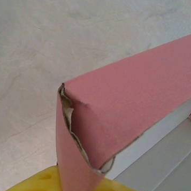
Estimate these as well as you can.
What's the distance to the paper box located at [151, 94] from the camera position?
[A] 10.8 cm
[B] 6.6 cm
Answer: [B] 6.6 cm
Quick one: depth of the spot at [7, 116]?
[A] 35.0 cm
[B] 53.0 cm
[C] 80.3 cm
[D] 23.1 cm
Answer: [D] 23.1 cm
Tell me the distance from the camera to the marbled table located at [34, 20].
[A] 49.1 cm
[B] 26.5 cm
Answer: [B] 26.5 cm
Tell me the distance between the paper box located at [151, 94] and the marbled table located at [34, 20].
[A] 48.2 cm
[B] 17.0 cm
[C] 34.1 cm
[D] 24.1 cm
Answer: [D] 24.1 cm
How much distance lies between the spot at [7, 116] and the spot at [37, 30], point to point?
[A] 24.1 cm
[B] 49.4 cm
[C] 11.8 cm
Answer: [C] 11.8 cm
